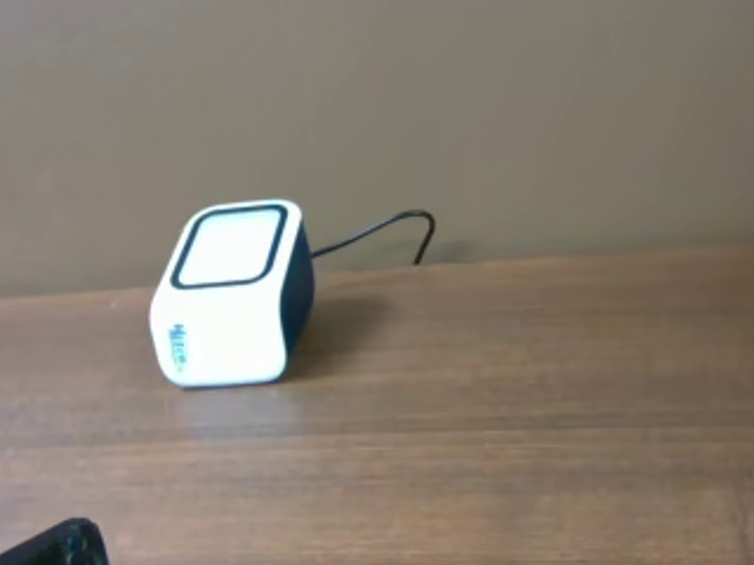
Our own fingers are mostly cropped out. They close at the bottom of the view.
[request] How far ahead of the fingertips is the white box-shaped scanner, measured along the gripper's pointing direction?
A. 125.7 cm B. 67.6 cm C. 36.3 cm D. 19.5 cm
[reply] C
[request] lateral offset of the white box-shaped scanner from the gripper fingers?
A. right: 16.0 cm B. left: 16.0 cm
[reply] B
